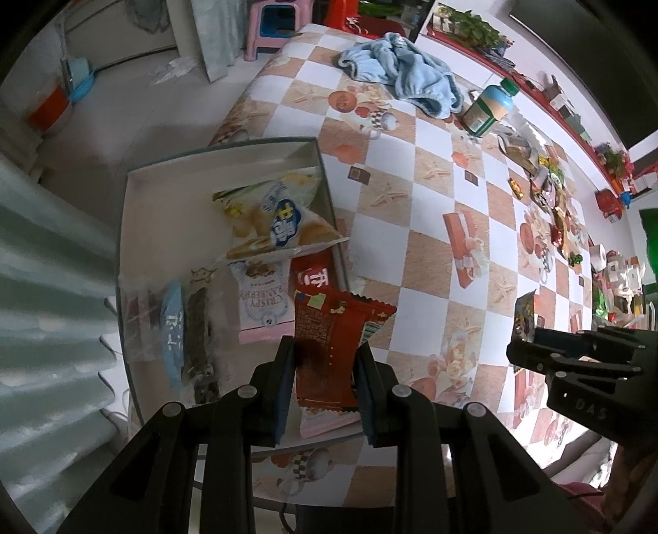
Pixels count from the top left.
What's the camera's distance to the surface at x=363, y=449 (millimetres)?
216 millimetres or so.

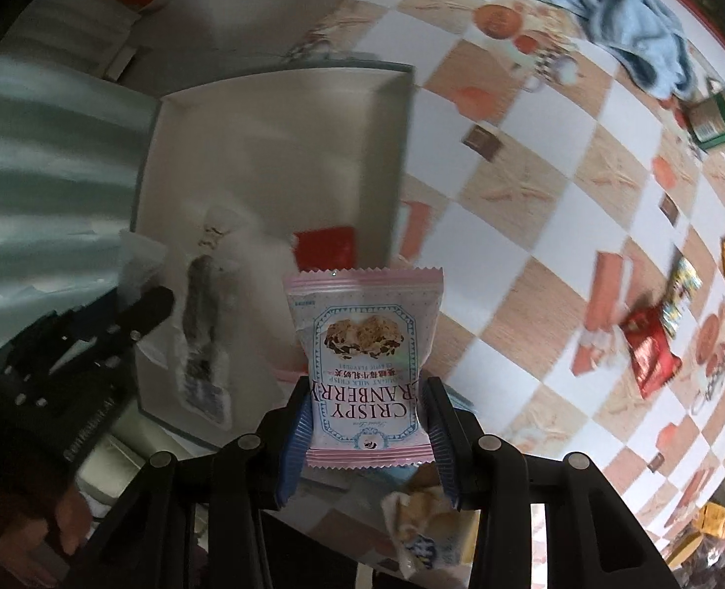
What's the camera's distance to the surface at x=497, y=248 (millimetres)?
182 millimetres or so.

